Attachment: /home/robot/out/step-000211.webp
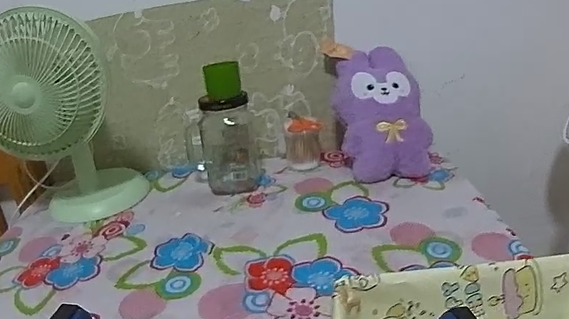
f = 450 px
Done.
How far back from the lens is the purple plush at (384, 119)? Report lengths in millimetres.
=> approx. 621 mm
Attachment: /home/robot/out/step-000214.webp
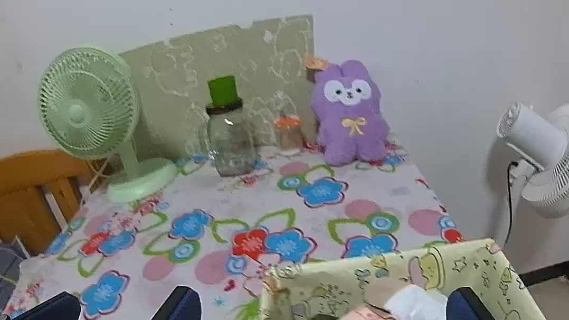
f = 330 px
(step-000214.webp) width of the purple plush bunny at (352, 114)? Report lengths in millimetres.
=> approx. 132 mm
